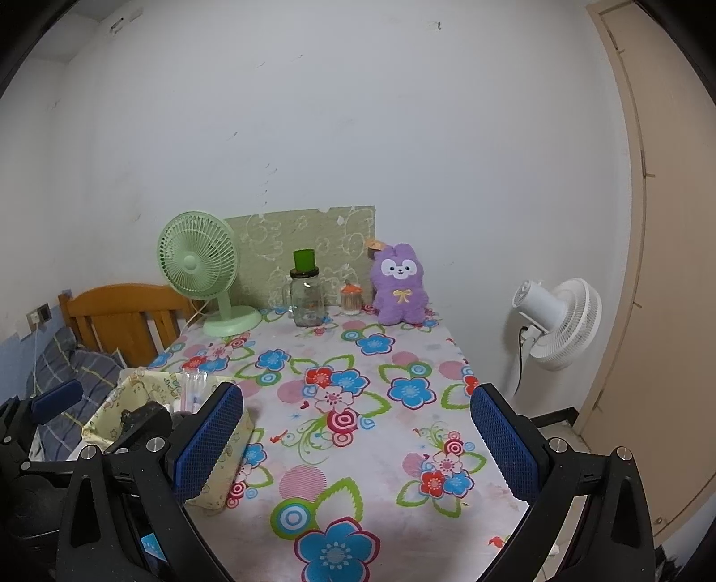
Tell me how far into the scene the surface at (364, 140) sits, measured from the camera.
[A] 16.4 inches
[B] 25.5 inches
[C] 6.7 inches
[D] 10.5 inches
[B]
Estimate the camera's range to the surface at (289, 231).
[A] 74.0 inches
[B] 18.4 inches
[C] 46.5 inches
[D] 29.3 inches
[D]
From this vantage point, how far off is the surface at (439, 84)?
[A] 22.5 inches
[B] 46.0 inches
[A]
Would the surface at (273, 169) be more than 10 inches from the camera in this shot?
[A] Yes
[B] No
[A]
Which one's nearer, the surface at (266, 469) or the surface at (557, 229)?
[A] the surface at (557, 229)
[B] the surface at (266, 469)
[B]
The surface at (289, 231) to the surface at (439, 84), how far?
[A] 76.0 inches
[B] 52.2 inches
[C] 24.6 inches
[D] 35.8 inches
[C]
Tell me how far it is between the surface at (364, 140) and the surface at (273, 169).
[A] 2.6 inches
[B] 1.3 inches
[C] 5.2 inches
[D] 10.3 inches
[D]
